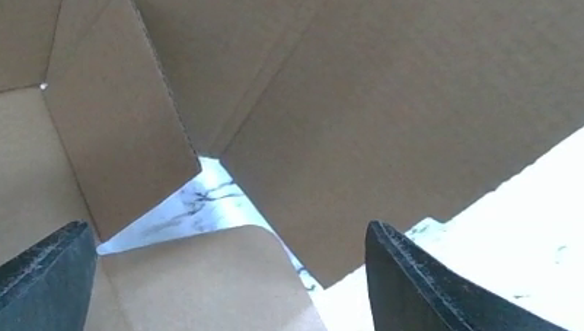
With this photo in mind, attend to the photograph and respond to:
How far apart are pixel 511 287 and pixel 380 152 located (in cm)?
14.0

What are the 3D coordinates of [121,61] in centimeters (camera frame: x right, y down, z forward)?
(-4.7, -2.9, 17.1)

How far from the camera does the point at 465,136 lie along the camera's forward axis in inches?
5.92

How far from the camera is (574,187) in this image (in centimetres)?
33.6

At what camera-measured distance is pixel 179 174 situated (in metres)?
0.167

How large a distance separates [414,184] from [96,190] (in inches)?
3.77

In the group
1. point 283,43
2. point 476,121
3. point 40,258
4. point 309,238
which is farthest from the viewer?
point 309,238

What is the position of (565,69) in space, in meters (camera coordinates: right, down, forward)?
(0.054, -0.019, 0.127)

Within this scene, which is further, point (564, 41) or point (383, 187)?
point (383, 187)

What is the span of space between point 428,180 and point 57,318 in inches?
3.73

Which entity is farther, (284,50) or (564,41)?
(284,50)

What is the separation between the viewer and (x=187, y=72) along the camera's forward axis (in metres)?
0.185

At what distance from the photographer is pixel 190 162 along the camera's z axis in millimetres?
164

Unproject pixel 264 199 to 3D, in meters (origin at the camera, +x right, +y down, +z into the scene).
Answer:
(-0.009, 0.011, 0.207)

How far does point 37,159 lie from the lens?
0.661 feet

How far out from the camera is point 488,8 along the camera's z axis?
130 millimetres

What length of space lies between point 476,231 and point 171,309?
0.484 ft

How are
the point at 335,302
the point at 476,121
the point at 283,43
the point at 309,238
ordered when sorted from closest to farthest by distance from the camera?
the point at 476,121 < the point at 283,43 < the point at 309,238 < the point at 335,302

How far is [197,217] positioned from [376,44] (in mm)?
98

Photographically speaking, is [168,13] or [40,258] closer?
[40,258]

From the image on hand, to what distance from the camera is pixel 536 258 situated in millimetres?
293

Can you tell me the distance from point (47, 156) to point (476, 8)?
5.59 inches

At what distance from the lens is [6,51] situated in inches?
7.40
